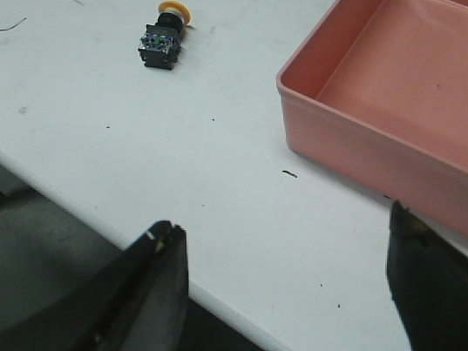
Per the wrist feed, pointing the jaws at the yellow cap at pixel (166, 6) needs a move up.
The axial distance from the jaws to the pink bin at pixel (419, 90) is 36.0 cm.
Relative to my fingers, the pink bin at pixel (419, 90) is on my right.
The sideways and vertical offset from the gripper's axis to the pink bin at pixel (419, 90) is 15.1 cm right and 5.1 cm down.
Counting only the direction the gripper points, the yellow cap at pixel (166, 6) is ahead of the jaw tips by 42.2 cm.
